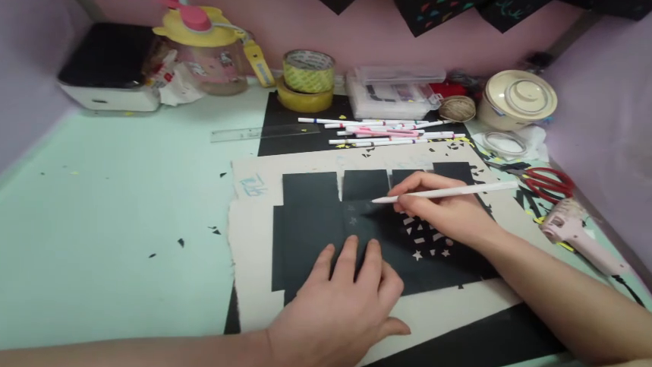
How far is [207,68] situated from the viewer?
37.3cm

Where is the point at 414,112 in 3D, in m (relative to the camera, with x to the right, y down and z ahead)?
(0.161, -0.172, 0.409)

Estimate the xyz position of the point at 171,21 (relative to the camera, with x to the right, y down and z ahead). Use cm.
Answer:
(-19.4, -27.3, 31.9)

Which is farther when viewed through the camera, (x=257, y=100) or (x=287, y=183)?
(x=257, y=100)

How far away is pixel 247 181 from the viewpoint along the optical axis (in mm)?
334

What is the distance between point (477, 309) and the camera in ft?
0.860

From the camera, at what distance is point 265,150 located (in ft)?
1.216

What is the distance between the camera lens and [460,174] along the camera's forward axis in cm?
34.6

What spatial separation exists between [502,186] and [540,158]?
34.0cm

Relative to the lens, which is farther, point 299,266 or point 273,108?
point 273,108

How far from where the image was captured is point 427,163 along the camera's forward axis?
0.367 m

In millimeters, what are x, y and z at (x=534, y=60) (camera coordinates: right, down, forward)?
(401, -314, 387)

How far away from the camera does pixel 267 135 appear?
38.6cm

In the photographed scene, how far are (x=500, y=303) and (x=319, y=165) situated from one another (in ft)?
1.014

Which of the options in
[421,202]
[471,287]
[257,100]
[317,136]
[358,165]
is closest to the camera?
[421,202]

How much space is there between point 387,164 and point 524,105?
283 mm

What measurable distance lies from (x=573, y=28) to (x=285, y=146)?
0.566 meters

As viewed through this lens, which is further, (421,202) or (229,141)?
(229,141)

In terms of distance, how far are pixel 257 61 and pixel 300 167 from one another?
258 mm

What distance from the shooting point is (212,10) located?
0.318m

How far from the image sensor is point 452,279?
0.275 meters

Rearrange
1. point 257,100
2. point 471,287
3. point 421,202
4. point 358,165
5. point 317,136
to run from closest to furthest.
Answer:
point 421,202 → point 471,287 → point 358,165 → point 317,136 → point 257,100

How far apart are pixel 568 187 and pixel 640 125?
154 millimetres
